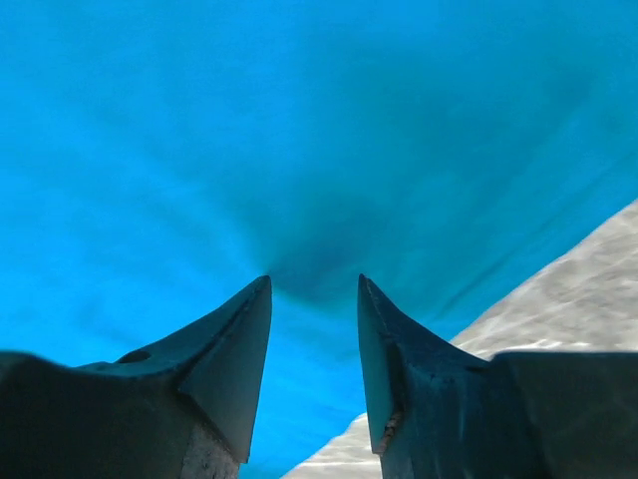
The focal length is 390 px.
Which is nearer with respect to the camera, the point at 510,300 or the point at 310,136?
the point at 310,136

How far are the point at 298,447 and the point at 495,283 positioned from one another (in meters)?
0.183

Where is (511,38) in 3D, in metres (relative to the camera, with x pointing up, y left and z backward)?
(0.053, -0.050, -0.104)

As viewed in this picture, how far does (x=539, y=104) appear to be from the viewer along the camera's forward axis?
0.116 m

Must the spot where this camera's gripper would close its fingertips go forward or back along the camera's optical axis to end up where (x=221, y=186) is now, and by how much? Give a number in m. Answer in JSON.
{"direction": "back", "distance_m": 0.018}

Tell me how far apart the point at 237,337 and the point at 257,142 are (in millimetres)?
60

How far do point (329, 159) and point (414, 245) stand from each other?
0.164 feet

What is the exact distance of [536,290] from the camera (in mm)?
170

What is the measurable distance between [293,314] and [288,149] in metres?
0.081

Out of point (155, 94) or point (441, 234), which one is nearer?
point (155, 94)

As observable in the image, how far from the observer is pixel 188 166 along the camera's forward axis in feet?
0.413

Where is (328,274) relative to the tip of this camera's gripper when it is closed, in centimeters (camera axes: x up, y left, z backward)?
(0.3, -0.6, -1.0)

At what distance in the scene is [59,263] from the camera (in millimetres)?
151

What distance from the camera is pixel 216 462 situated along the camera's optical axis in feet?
0.265

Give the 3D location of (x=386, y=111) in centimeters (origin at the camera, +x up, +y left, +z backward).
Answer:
(3.7, -1.8, -11.6)

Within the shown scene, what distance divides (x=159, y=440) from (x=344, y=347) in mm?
141

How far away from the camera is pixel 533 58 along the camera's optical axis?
10.7cm

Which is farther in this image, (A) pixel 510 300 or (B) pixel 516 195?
(A) pixel 510 300

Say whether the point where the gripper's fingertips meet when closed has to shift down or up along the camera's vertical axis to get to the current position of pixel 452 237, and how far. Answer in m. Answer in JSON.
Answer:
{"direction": "up", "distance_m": 0.019}

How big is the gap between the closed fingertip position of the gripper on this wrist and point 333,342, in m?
0.053

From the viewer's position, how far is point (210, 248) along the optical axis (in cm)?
14.9

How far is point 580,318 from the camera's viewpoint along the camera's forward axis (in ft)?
0.603

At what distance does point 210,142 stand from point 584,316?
18.2 centimetres

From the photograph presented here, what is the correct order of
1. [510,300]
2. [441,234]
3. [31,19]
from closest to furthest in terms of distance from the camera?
[31,19] < [441,234] < [510,300]

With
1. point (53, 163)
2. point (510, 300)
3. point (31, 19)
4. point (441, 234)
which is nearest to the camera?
point (31, 19)

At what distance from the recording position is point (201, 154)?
123mm

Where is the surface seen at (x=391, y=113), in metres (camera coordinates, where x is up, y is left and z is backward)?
(0.037, -0.019, -0.116)
